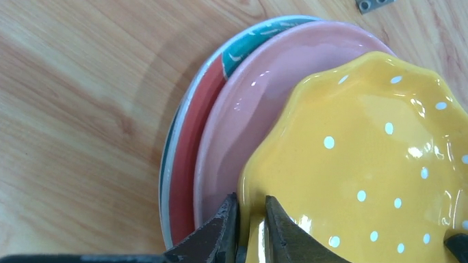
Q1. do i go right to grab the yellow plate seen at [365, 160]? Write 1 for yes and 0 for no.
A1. 1

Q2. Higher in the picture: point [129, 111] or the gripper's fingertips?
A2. Point [129, 111].

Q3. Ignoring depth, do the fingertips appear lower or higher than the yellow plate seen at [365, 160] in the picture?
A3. Lower.

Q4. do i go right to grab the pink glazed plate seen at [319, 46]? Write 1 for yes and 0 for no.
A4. 1

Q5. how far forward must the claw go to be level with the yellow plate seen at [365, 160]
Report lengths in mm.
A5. 36 millimeters.

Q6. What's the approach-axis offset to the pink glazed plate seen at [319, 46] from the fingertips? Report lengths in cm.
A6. 7.9 centimeters.

